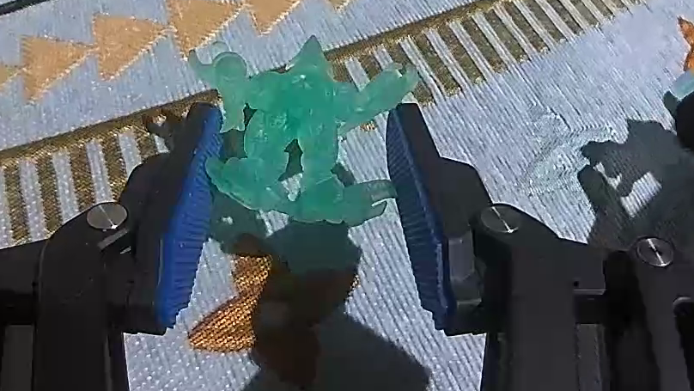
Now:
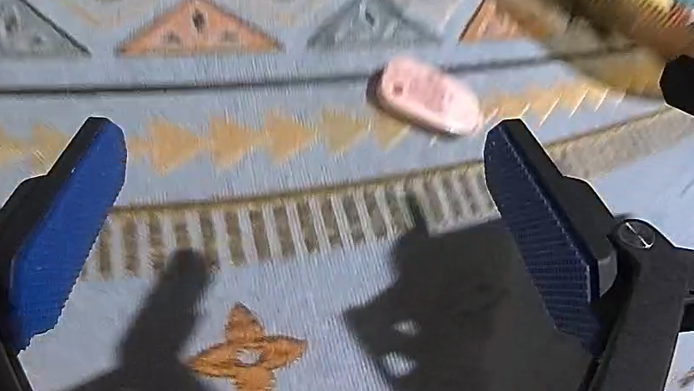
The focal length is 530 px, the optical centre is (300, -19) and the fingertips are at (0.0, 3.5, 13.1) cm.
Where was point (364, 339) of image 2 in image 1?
[437, 249]
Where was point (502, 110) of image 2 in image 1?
out of view
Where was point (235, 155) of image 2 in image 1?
[206, 35]
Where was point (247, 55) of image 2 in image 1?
out of view
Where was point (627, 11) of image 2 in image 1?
out of view
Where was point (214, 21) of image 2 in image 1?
out of view
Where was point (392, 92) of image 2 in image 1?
out of view
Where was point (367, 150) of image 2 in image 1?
out of view
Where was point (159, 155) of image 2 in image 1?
[107, 58]
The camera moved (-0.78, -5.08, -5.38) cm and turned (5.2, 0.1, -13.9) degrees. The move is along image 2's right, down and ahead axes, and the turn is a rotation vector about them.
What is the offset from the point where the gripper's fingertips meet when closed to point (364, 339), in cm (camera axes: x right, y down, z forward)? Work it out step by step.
Match in image 1: (437, 249)
Lens distortion: too large to triangulate
Estimated depth ≈ 17.2 cm
Right of the camera ≈ 2.5 cm
Down from the camera ≈ 14.0 cm
From the fingertips = (right, down, depth) - fingertips = (2.5, 14.0, 17.2) - (0.0, 3.5, 13.1) = (2.5, 10.5, 4.1) cm
Would the fingertips close on that exact spot? no
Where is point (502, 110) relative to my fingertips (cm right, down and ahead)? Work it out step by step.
Match in image 1: out of view, so can't triangulate
Estimated depth ≈ 27.7 cm
Right of the camera ≈ 11.4 cm
Down from the camera ≈ 7.3 cm
From the fingertips = (right, down, depth) - fingertips = (11.4, 7.3, 27.7) - (0.0, 3.5, 13.1) = (11.4, 3.8, 14.6) cm
Would the fingertips close on that exact spot? no
